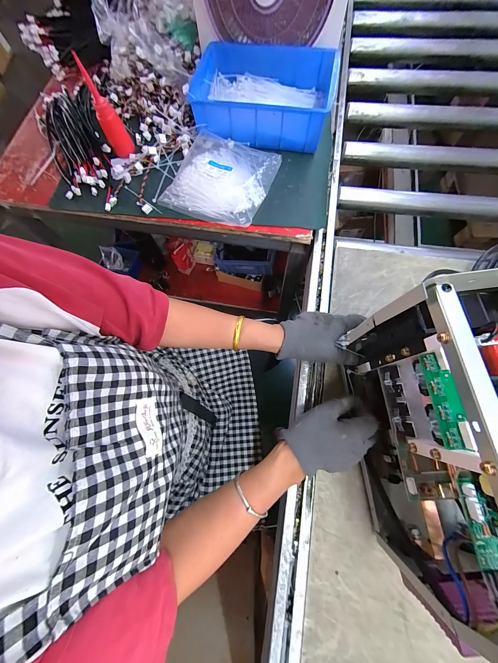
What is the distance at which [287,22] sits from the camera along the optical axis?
1.647 feet

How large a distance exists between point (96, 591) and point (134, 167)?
67.9 centimetres

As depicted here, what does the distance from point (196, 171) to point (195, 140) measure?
10.4 centimetres

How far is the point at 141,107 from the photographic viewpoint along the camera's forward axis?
1.870ft

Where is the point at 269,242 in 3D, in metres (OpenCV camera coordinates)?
(0.045, -0.191, 0.510)

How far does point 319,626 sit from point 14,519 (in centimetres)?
39.8

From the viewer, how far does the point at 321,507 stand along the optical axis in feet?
1.174

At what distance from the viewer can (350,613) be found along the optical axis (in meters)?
0.321

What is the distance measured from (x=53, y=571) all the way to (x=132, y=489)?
6.9cm

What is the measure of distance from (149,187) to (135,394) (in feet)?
1.568

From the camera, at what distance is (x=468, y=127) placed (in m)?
0.632

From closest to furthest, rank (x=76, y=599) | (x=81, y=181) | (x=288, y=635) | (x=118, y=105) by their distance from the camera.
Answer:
(x=76, y=599) < (x=288, y=635) < (x=81, y=181) < (x=118, y=105)

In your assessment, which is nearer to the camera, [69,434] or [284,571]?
[69,434]

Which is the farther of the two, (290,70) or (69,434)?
(290,70)

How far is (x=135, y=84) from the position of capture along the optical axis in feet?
1.890

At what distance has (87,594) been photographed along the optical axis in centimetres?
19.6

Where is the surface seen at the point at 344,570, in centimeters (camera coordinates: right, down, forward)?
(13.4, 33.6, 33.5)

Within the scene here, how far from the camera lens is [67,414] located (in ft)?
0.683

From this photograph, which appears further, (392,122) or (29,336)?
(392,122)

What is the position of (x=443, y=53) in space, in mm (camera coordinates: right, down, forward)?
(586, -841, 720)

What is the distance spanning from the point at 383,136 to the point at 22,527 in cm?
103.6

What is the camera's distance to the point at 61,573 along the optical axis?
179 mm

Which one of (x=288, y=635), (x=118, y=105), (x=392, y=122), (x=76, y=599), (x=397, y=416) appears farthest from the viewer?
(x=392, y=122)
